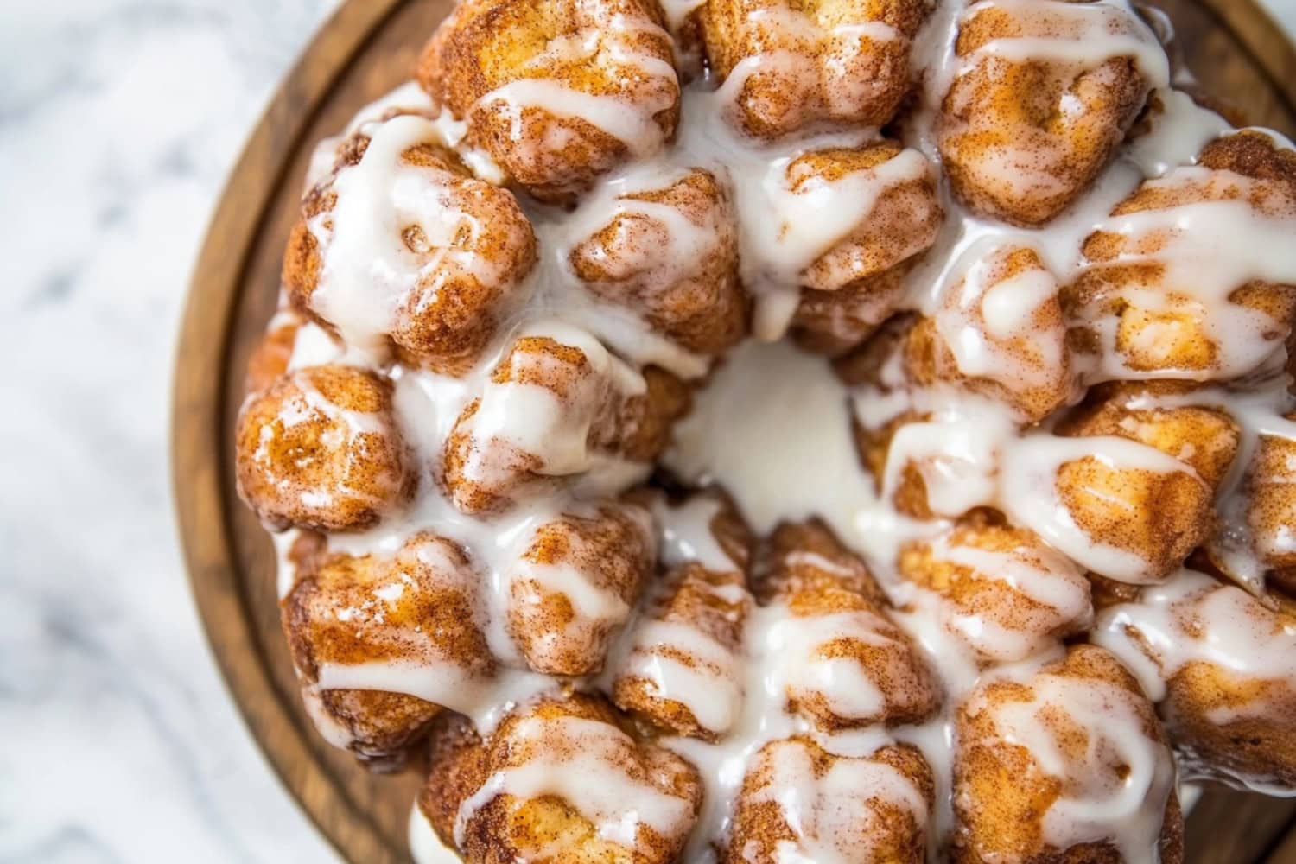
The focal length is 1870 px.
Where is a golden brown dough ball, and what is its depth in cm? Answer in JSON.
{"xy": [414, 249], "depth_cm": 36.2}
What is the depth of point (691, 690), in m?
0.370
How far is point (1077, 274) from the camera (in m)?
0.371
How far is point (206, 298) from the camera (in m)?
0.446
